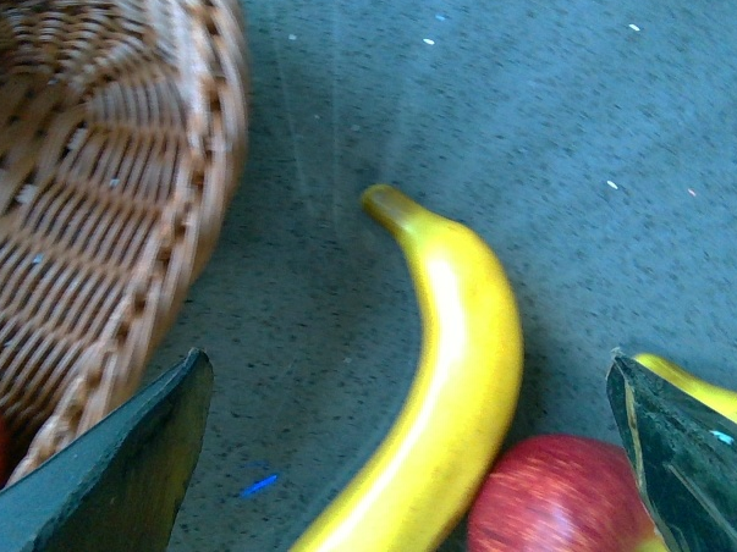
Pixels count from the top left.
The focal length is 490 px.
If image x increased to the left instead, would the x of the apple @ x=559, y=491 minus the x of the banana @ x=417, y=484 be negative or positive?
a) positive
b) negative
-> b) negative
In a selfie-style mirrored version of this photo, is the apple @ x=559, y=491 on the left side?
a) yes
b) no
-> a) yes
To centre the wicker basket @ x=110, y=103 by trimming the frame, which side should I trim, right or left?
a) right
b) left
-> a) right
